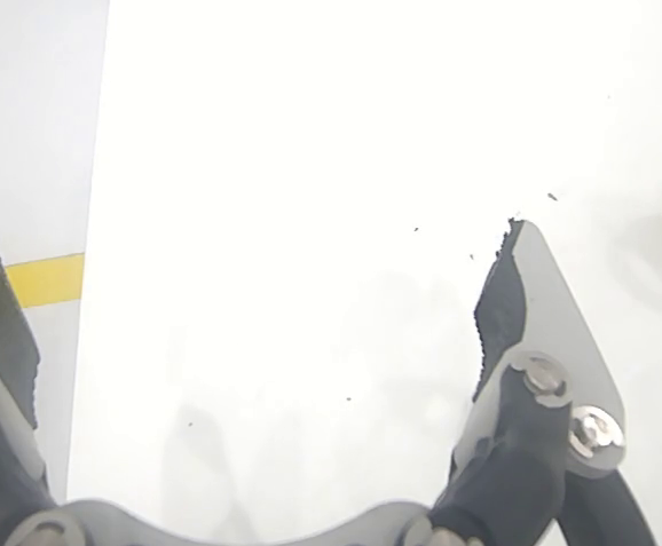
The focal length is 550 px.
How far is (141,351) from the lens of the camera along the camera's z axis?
23.6cm

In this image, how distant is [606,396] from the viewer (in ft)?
0.316

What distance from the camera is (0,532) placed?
2.59 inches

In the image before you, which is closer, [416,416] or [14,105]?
[416,416]

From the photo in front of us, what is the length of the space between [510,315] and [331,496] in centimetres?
13.1

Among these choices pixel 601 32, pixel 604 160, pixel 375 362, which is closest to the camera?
pixel 375 362

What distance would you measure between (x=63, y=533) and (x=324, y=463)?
0.532ft

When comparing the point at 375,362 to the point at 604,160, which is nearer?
the point at 375,362

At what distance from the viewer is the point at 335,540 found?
0.068 metres

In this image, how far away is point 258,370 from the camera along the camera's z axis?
231mm

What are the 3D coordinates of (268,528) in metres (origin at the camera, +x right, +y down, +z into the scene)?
(-0.023, 0.092, 0.208)

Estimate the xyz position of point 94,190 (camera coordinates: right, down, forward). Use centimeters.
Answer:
(-12.4, -4.2, 27.2)

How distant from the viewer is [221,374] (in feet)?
0.756

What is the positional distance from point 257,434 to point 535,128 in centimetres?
19.0

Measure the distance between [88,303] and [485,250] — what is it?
0.180m

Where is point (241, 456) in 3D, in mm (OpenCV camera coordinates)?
(-35, 70, 218)

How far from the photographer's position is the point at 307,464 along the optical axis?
216mm

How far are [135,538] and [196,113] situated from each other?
259 millimetres

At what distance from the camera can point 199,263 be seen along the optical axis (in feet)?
0.826

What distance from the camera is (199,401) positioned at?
22.7cm

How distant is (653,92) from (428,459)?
0.676ft

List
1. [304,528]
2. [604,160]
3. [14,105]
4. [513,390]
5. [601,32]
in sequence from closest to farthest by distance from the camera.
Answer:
[513,390], [304,528], [604,160], [601,32], [14,105]

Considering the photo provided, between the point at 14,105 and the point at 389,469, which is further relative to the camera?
the point at 14,105
